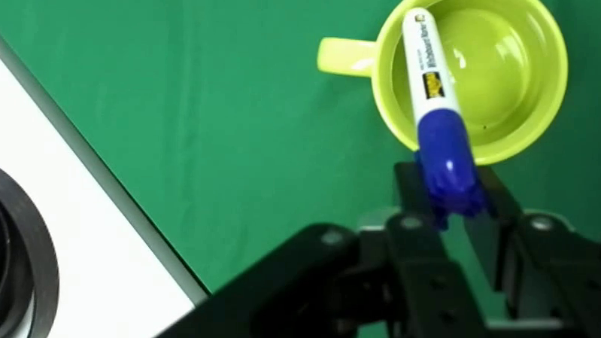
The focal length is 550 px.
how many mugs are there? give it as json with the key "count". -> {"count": 1}
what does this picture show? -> a close-up view of a gripper holding a blue and white marker over a lime-coloured mug on a green surface.
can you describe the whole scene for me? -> a black robotic gripper is holding a whiteboard marker with a blue cap over a yellow-green mug. the mug sits on a green surface. on the left there's a white area with a dark, round object partly in view.
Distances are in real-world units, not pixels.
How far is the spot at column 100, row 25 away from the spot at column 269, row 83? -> 13 cm
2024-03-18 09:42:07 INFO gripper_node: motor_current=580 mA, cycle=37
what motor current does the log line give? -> the log gives a motor current of 580 mA.
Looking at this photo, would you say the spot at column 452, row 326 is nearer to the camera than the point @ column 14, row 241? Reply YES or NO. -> YES
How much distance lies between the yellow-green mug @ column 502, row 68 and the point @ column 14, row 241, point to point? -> 39 cm
